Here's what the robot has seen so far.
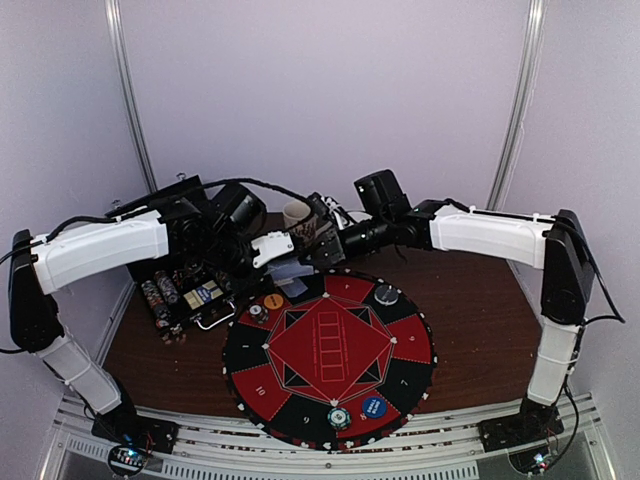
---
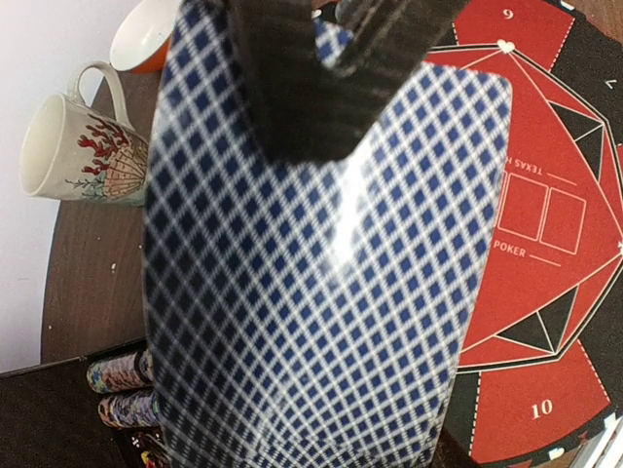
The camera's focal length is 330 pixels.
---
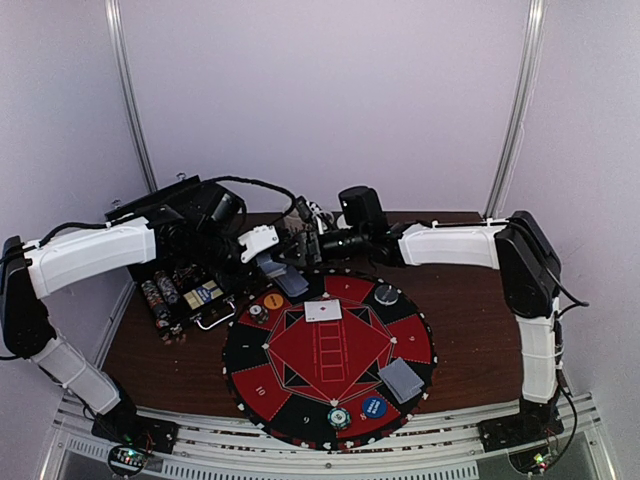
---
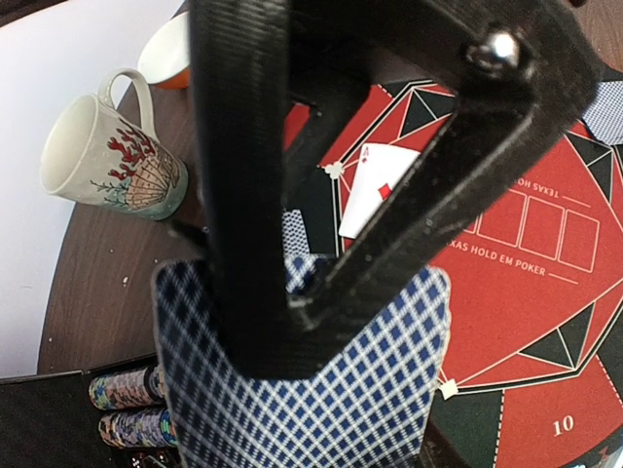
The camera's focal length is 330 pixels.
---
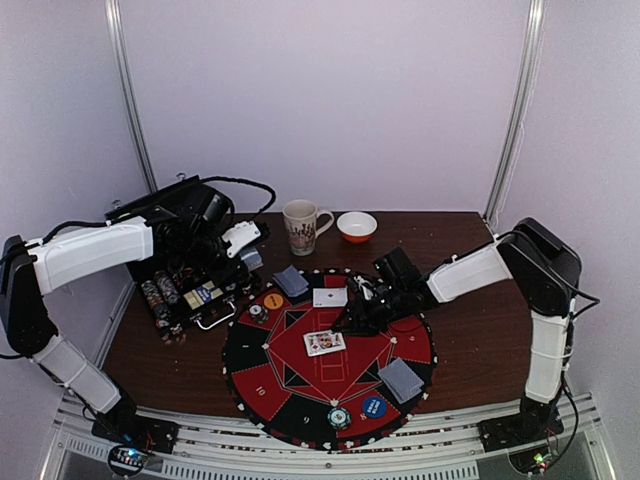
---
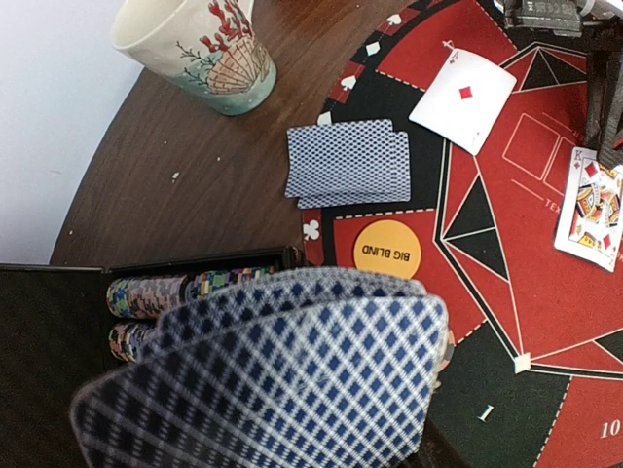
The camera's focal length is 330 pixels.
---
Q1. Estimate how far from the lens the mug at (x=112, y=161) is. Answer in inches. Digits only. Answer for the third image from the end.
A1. 8.7

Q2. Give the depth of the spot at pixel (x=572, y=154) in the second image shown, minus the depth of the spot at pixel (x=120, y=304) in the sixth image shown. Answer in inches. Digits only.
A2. -2.0

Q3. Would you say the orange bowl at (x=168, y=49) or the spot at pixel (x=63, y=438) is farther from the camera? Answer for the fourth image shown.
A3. orange bowl at (x=168, y=49)

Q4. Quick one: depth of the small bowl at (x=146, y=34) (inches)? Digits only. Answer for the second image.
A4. 12.3

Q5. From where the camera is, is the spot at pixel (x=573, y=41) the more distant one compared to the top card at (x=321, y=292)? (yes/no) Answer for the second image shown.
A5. yes

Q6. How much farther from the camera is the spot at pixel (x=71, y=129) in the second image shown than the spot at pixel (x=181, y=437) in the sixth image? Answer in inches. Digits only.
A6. 5.9

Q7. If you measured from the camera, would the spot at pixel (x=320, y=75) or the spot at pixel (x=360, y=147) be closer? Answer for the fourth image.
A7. spot at pixel (x=320, y=75)

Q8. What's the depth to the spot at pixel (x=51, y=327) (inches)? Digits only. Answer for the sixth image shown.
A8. 9.7

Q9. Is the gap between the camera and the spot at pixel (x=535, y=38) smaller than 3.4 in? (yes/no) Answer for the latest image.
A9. no

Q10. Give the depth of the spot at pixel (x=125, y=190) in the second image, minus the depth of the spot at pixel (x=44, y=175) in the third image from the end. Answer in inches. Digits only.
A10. 2.4

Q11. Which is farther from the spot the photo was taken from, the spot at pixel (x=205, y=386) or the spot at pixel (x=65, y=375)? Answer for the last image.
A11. spot at pixel (x=65, y=375)

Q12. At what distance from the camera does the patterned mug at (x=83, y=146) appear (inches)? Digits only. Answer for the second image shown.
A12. 8.2

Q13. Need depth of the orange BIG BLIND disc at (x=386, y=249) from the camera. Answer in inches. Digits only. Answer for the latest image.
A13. 9.1

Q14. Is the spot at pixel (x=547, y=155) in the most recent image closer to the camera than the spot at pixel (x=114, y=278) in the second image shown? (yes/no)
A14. yes

